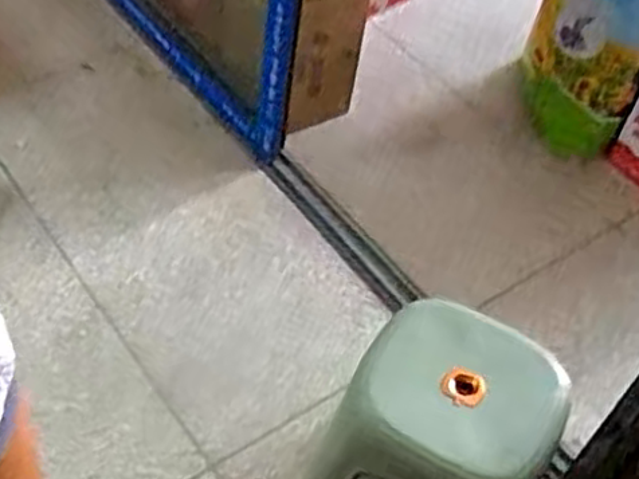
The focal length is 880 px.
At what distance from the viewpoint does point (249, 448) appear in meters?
1.369

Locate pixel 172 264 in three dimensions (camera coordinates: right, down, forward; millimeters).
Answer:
(-275, 48, 1621)

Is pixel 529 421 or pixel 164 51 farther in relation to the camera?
pixel 164 51

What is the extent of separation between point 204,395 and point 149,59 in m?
1.050

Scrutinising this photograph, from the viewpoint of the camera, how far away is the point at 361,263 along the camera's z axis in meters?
1.721

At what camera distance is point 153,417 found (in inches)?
54.94

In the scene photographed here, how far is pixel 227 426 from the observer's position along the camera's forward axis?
139.6 centimetres

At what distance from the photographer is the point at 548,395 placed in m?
1.084

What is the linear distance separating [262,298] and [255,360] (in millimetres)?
134

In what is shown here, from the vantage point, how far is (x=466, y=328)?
114.8cm

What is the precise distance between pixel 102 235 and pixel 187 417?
1.532 ft

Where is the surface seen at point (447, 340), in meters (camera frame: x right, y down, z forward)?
(0.162, 0.128, 1.124)

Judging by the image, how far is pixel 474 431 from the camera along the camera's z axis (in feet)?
3.424

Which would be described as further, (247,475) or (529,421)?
(247,475)

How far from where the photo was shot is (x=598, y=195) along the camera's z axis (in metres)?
1.946

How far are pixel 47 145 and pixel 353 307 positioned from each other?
884mm

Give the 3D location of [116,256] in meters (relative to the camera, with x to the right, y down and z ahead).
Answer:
(-0.388, 0.033, 1.651)

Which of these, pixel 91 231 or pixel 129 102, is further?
pixel 129 102

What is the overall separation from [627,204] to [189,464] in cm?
112.8

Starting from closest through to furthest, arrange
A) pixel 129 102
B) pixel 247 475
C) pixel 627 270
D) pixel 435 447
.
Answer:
pixel 435 447 < pixel 247 475 < pixel 627 270 < pixel 129 102

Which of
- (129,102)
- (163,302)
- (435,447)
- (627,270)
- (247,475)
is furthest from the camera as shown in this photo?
(129,102)

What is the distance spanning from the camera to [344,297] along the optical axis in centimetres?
162.0

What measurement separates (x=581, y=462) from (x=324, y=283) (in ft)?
1.767
